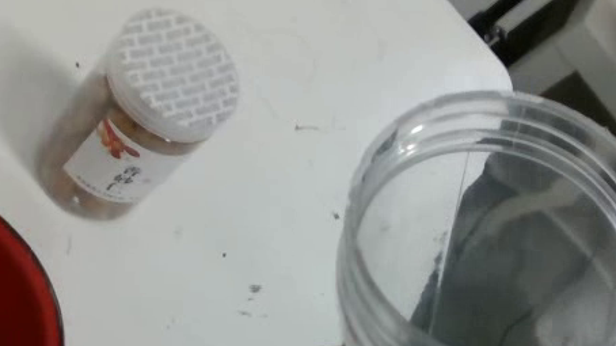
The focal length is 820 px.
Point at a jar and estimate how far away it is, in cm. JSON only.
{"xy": [162, 88], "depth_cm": 38.9}
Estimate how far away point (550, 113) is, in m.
0.181
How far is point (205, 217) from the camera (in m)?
0.527
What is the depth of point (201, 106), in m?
0.399
